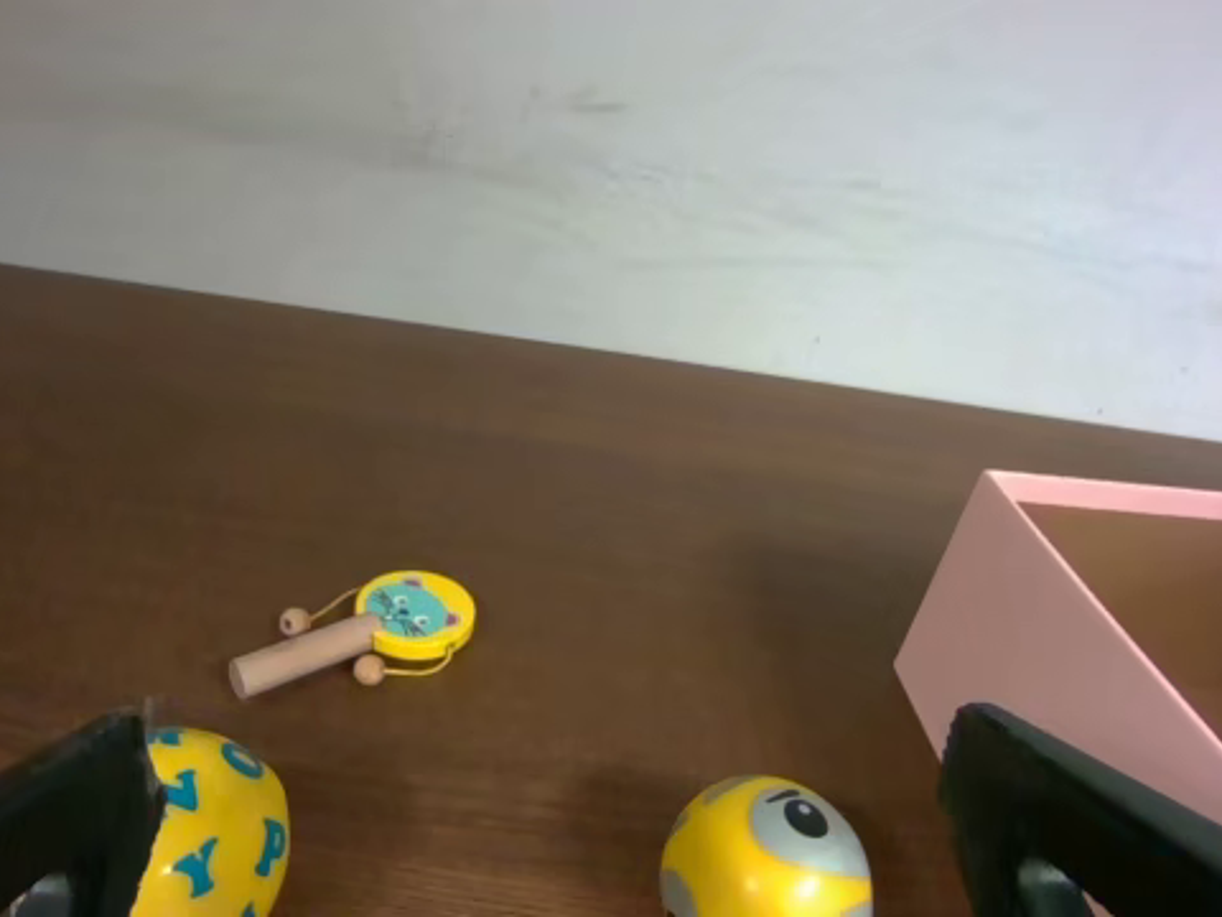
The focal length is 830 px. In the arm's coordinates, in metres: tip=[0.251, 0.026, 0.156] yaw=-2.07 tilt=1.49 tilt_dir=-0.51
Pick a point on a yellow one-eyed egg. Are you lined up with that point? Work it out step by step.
Yellow one-eyed egg: at (762, 854)
Going straight down, the gripper lands: below the image
Offset right in the image ≈ 0.069 m
Offset up in the image ≈ 0.068 m
Image right, in the arm's axes = (cos(yaw), sin(yaw)) = (cos(-2.07), sin(-2.07)) = (-0.479, -0.878)
Image up, in the arm's axes = (-sin(yaw), cos(yaw)) = (0.878, -0.479)
Move = offset right · image right + offset up · image up = 0.069 · (-0.479, -0.878) + 0.068 · (0.878, -0.479) = (0.027, -0.093) m
Goal = tip + move = (0.251, 0.026) + (0.027, -0.093) = (0.278, -0.067) m
Length of the move = √(0.027² + (-0.093)²) = 0.097 m
Lined up (within 0.02 m)? 0.097 ≥ 0.02, so no
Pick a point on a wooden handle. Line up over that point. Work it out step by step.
Wooden handle: at (286, 661)
Going straight down, the gripper lands: below the image
Offset right in the image ≈ -0.082 m
Offset up in the image ≈ 0.160 m
Image right, in the arm's axes = (cos(yaw), sin(yaw)) = (cos(-2.07), sin(-2.07)) = (-0.479, -0.878)
Image up, in the arm's axes = (-sin(yaw), cos(yaw)) = (0.878, -0.479)
Move = offset right · image right + offset up · image up = -0.082 · (-0.479, -0.878) + 0.160 · (0.878, -0.479) = (0.180, -0.005) m
Goal = tip + move = (0.251, 0.026) + (0.180, -0.005) = (0.431, 0.021) m
Length of the move = √(0.180² + (-0.005)²) = 0.180 m
Lined up to begin with (within 0.02 m)? 0.180 ≥ 0.02, so no
